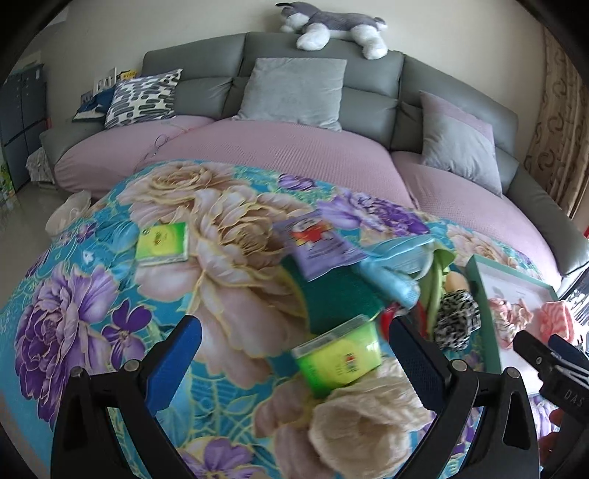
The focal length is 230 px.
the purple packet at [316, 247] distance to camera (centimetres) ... 22
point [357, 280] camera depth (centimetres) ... 21
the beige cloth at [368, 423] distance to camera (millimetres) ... 125
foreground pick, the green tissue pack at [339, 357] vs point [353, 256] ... green tissue pack at [339, 357]
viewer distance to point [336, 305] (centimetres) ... 19
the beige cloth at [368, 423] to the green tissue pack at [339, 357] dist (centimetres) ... 6
